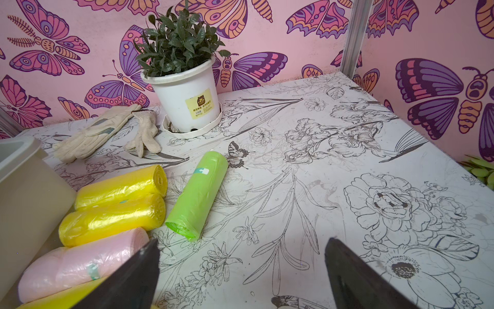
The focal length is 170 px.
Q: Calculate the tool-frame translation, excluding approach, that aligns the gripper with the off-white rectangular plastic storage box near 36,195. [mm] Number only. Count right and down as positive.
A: [-269, 60]
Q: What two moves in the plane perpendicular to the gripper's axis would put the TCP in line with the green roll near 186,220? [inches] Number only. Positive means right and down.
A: [-3.0, 3.5]
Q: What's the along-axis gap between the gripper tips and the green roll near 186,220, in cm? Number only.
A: 10.3
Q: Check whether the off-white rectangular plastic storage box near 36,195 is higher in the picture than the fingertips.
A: yes
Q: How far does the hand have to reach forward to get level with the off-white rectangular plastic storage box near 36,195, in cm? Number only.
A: 11.3
